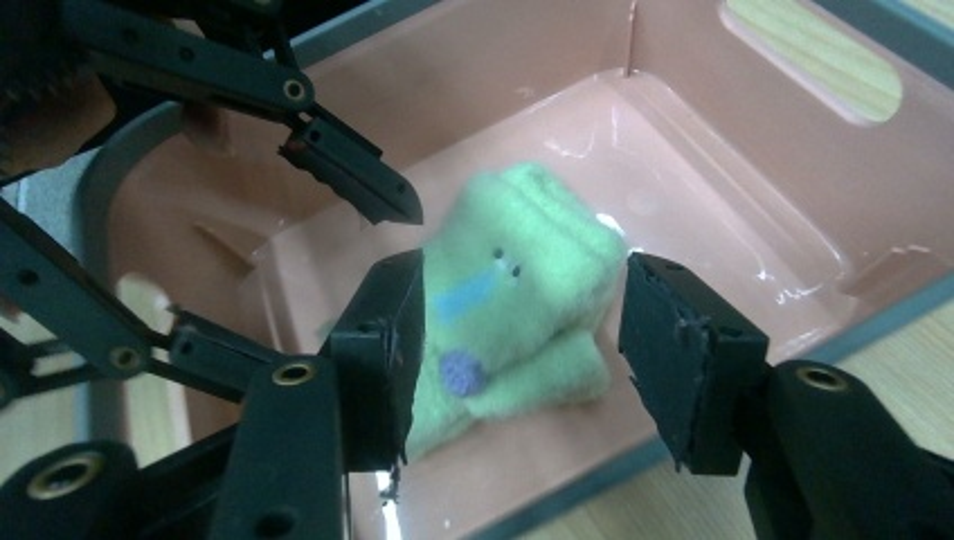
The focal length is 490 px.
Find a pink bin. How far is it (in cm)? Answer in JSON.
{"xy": [723, 190], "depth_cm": 22.3}
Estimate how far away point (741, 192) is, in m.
0.221
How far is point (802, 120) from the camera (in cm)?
18.9
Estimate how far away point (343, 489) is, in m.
0.051
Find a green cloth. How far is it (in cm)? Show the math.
Location: (511, 304)
Opposite edges: (511, 414), (532, 163)
Span in pixels = sqrt((532 - 511)^2 + (414 - 163)^2) = 252 px
Physical span: about 9.5 cm
Distance = focal length * physical span / span in pixels = 490 * 9.5 / 252 = 18.5 cm
